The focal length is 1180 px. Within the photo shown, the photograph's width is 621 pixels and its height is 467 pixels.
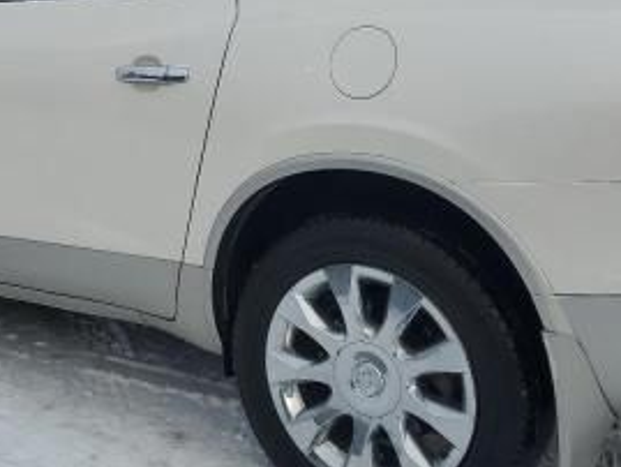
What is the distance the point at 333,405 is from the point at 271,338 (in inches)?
8.8

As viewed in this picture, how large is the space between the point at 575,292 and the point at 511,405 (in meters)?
0.31

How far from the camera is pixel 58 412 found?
11.7 ft

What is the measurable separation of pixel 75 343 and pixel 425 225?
1819 mm

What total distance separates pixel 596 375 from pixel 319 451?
2.44ft

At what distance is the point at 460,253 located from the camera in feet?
8.73

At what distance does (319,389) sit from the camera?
2.94 meters

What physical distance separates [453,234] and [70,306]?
129 centimetres

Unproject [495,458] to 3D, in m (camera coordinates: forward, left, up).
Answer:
(2.68, -0.41, -0.50)

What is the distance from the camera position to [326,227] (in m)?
2.80

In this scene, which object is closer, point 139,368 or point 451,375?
point 451,375

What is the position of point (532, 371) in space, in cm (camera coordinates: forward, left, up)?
(268, -49, -31)

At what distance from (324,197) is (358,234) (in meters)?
0.18

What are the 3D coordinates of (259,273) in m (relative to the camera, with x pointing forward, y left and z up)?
(2.94, 0.13, -0.10)

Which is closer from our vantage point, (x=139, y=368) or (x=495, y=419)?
(x=495, y=419)

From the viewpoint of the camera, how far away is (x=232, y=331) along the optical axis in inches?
124

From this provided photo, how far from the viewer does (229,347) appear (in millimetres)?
3213

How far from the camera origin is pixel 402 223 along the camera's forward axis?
2.73 meters

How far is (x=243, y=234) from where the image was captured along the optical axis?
3.03 meters

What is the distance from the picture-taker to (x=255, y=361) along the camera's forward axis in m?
2.99
